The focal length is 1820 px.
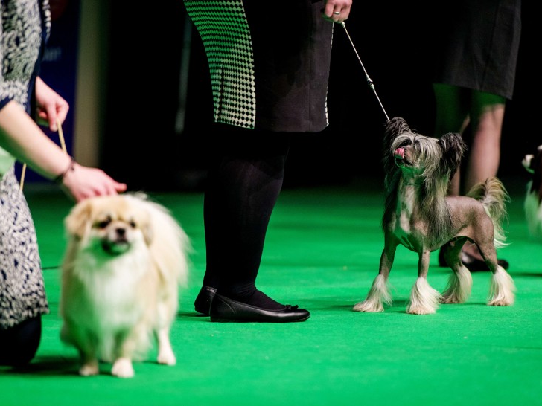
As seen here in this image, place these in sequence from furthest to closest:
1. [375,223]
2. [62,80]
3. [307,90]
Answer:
1. [62,80]
2. [375,223]
3. [307,90]

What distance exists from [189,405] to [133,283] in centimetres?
37

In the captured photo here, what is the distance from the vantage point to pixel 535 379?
3855mm

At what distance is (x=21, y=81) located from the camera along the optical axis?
408 centimetres

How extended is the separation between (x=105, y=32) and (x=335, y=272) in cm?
924

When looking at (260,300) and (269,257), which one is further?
(269,257)

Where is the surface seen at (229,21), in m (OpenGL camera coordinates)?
(-0.11, 0.50, -5.00)

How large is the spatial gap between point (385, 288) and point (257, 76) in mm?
980

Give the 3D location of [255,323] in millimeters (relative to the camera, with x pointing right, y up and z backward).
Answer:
(-43, -338, -5117)

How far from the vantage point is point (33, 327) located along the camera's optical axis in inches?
160

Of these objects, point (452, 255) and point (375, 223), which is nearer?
point (452, 255)

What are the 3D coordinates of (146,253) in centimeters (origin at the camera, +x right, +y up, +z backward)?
(-25, -10, -368)

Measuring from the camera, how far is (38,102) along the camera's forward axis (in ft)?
14.3

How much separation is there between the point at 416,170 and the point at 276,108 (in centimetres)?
78

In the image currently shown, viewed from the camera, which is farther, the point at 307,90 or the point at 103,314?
the point at 307,90

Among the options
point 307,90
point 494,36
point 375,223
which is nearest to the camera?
point 307,90

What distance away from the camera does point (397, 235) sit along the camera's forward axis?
5.68 metres

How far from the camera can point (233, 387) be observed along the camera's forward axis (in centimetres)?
364

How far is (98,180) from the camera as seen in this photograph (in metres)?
3.52

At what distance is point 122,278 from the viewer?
3.62m

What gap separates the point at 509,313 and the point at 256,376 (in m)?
1.90

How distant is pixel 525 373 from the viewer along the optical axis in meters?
3.96
